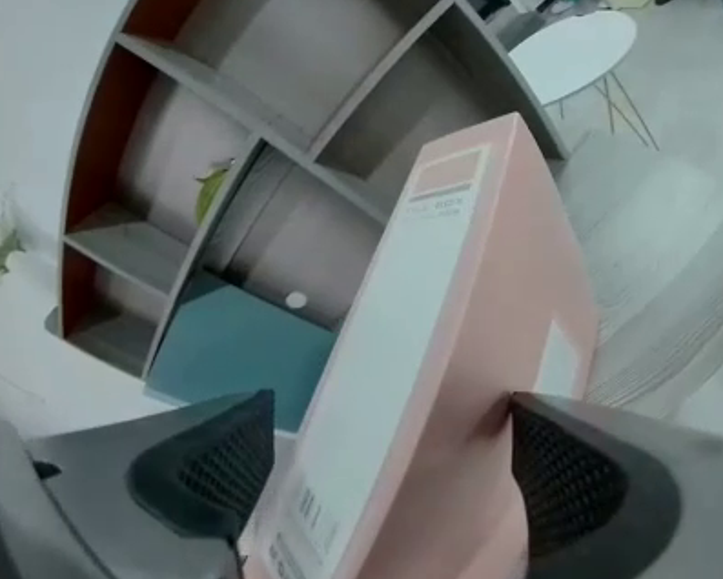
Q: what depth is the surface at [266, 406] at
(Unit: mm) Use a full sentence.
A: The surface at [266, 406] sits 85 millimeters from the camera.
Q: what depth is the surface at [208, 173] at
(Unit: mm) Use a full sentence.
A: The surface at [208, 173] sits 415 millimeters from the camera.
Q: what depth is the surface at [257, 101] at
(Unit: mm) Use a full sentence.
A: The surface at [257, 101] sits 332 millimeters from the camera.
Q: what depth is the surface at [636, 177] at
(Unit: mm) Use a full sentence.
A: The surface at [636, 177] sits 212 millimeters from the camera.
Q: what depth is the surface at [403, 68] at
(Unit: mm) Use a full sentence.
A: The surface at [403, 68] sits 335 millimeters from the camera.
Q: what depth is the surface at [257, 275] at
(Unit: mm) Use a full sentence.
A: The surface at [257, 275] sits 562 millimeters from the camera.
